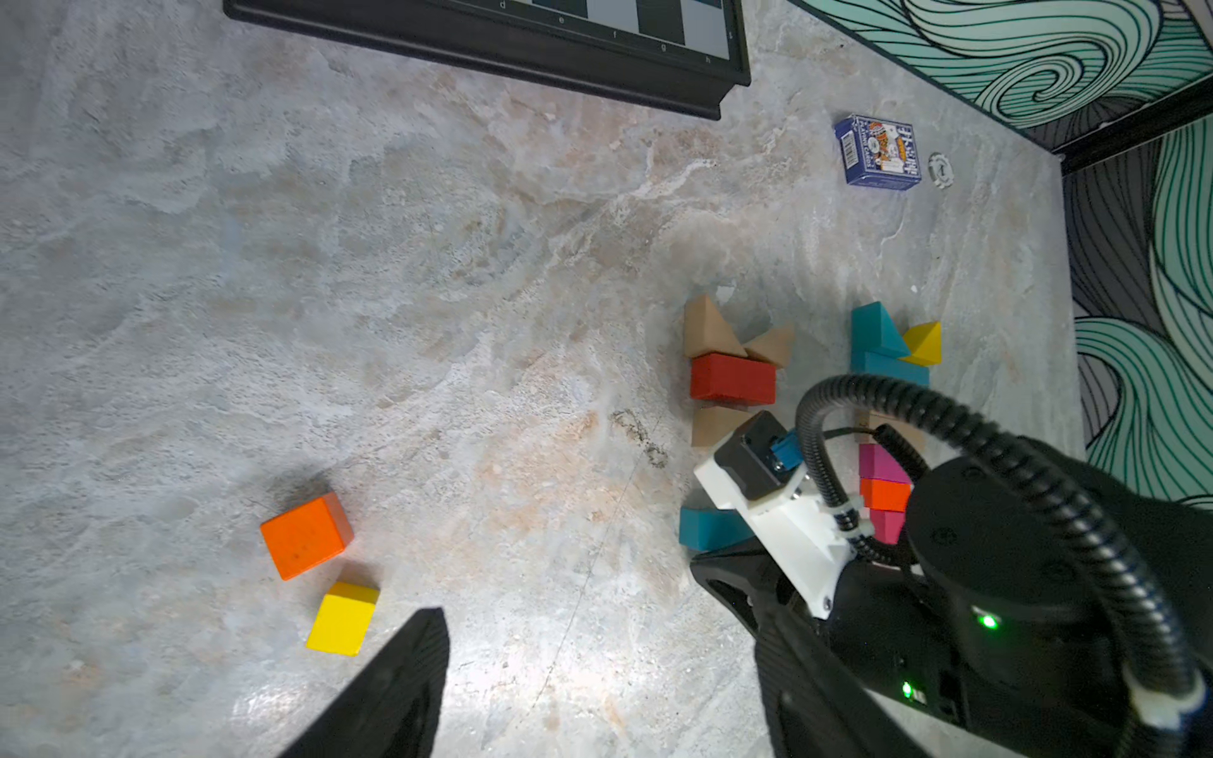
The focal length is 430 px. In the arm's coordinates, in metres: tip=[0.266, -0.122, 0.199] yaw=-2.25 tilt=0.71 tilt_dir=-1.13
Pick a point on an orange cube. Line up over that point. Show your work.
Orange cube: at (307, 534)
Where the gripper would land: (494, 517)
Error right in the image ≈ -0.095 m
Error up in the image ≈ 0.000 m
Image right, in the arm's axes = (cos(yaw), sin(yaw)) = (cos(-2.25), sin(-2.25)) = (-0.628, -0.778)
Image up, in the arm's axes = (-sin(yaw), cos(yaw)) = (0.778, -0.628)
Move = error right × image right + error up × image up = -0.095 × (-0.628, -0.778) + 0.000 × (0.778, -0.628) = (0.060, 0.074) m
New position = tip + move = (0.266, -0.122) + (0.060, 0.074) = (0.326, -0.048) m
Length of the move = √(0.060² + 0.074²) = 0.095 m
Already lined up (within 0.02 m)? 0.095 ≥ 0.02, so no
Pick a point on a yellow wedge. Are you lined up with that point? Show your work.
Yellow wedge: at (924, 343)
Where the gripper would land: (494, 517)
Error right in the image ≈ 0.390 m
Error up in the image ≈ 0.135 m
Image right, in the arm's axes = (cos(yaw), sin(yaw)) = (cos(-2.25), sin(-2.25)) = (-0.628, -0.778)
Image up, in the arm's axes = (-sin(yaw), cos(yaw)) = (0.778, -0.628)
Move = error right × image right + error up × image up = 0.390 × (-0.628, -0.778) + 0.135 × (0.778, -0.628) = (-0.140, -0.388) m
New position = tip + move = (0.266, -0.122) + (-0.140, -0.388) = (0.126, -0.510) m
Length of the move = √((-0.140)² + (-0.388)²) = 0.412 m
Lined up (within 0.02 m)? 0.412 ≥ 0.02, so no
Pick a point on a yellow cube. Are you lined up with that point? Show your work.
Yellow cube: at (343, 619)
Where the gripper would land: (494, 517)
Error right in the image ≈ -0.077 m
Error up in the image ≈ -0.042 m
Image right, in the arm's axes = (cos(yaw), sin(yaw)) = (cos(-2.25), sin(-2.25)) = (-0.628, -0.778)
Image up, in the arm's axes = (-sin(yaw), cos(yaw)) = (0.778, -0.628)
Move = error right × image right + error up × image up = -0.077 × (-0.628, -0.778) + (-0.042) × (0.778, -0.628) = (0.016, 0.086) m
New position = tip + move = (0.266, -0.122) + (0.016, 0.086) = (0.282, -0.036) m
Length of the move = √(0.016² + 0.086²) = 0.087 m
Lined up (within 0.02 m)? 0.087 ≥ 0.02, so no
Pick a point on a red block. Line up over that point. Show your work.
Red block: at (731, 379)
Where the gripper would land: (494, 517)
Error right in the image ≈ 0.167 m
Error up in the image ≈ 0.088 m
Image right, in the arm's axes = (cos(yaw), sin(yaw)) = (cos(-2.25), sin(-2.25)) = (-0.628, -0.778)
Image up, in the arm's axes = (-sin(yaw), cos(yaw)) = (0.778, -0.628)
Move = error right × image right + error up × image up = 0.167 × (-0.628, -0.778) + 0.088 × (0.778, -0.628) = (-0.036, -0.185) m
New position = tip + move = (0.266, -0.122) + (-0.036, -0.185) = (0.230, -0.307) m
Length of the move = √((-0.036)² + (-0.185)²) = 0.188 m
Already lined up (within 0.02 m)? 0.188 ≥ 0.02, so no
